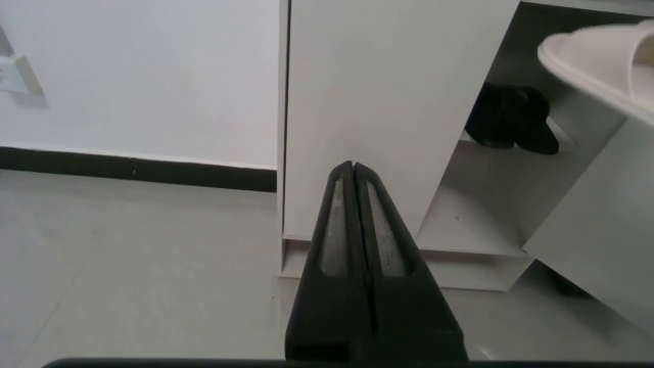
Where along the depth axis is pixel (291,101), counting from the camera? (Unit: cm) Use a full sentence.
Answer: The camera sees pixel (291,101) at a depth of 46.7cm.
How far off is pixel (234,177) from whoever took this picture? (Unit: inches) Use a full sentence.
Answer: Pixel (234,177) has a depth from the camera of 36.9in.
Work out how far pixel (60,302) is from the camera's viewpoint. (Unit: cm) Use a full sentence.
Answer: Looking through the camera, pixel (60,302) is about 70.4cm away.
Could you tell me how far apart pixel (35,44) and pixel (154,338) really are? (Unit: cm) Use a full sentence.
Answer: Pixel (35,44) and pixel (154,338) sit about 67.9cm from each other.
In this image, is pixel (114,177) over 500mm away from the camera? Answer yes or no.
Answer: yes
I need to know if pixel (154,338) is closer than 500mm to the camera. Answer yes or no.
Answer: no
